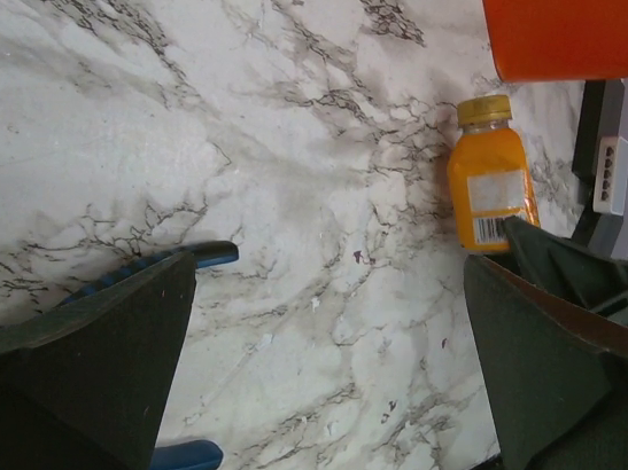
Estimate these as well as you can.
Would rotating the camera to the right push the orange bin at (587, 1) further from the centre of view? No
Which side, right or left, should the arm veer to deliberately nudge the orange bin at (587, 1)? Right
